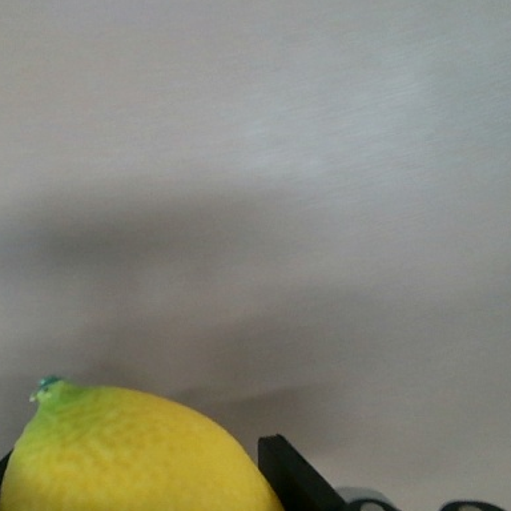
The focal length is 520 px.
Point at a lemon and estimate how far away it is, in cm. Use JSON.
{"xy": [124, 479], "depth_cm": 10.9}
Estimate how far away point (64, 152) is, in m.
0.190
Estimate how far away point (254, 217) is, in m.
0.188
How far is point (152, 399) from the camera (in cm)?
13.5
